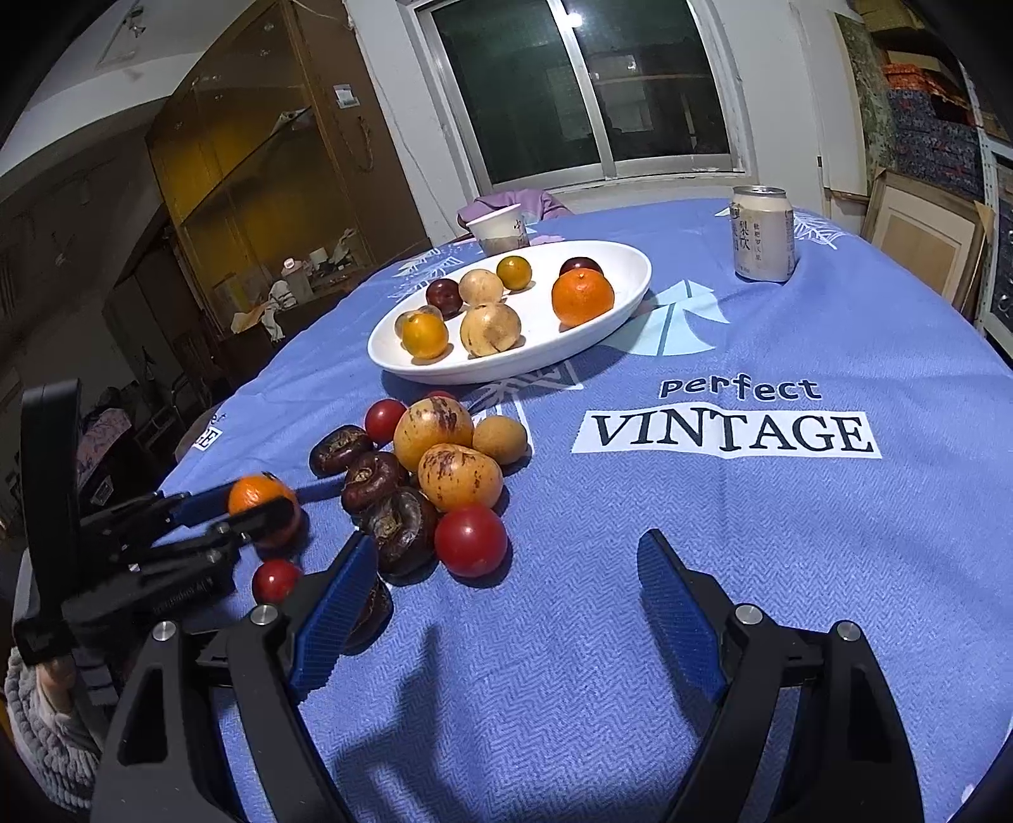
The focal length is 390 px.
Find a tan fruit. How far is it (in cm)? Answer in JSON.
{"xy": [455, 475], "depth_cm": 16.7}
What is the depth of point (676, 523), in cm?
14.7
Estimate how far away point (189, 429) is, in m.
1.55
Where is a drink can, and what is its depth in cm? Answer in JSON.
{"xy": [761, 209], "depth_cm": 24.5}
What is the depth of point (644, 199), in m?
1.24
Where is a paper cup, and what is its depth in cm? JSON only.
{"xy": [501, 232], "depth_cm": 42.4}
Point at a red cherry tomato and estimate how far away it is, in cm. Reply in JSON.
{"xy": [469, 535], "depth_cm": 14.7}
